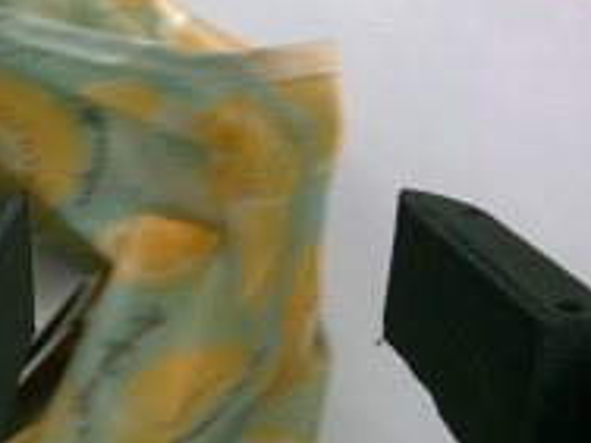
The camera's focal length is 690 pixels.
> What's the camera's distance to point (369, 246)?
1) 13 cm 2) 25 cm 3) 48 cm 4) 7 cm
2
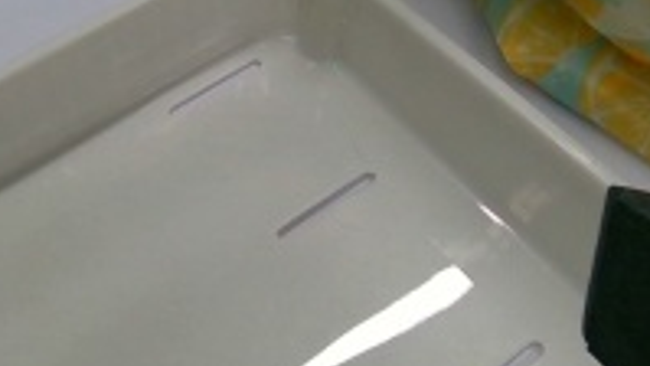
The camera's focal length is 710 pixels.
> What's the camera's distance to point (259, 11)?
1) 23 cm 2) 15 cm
1
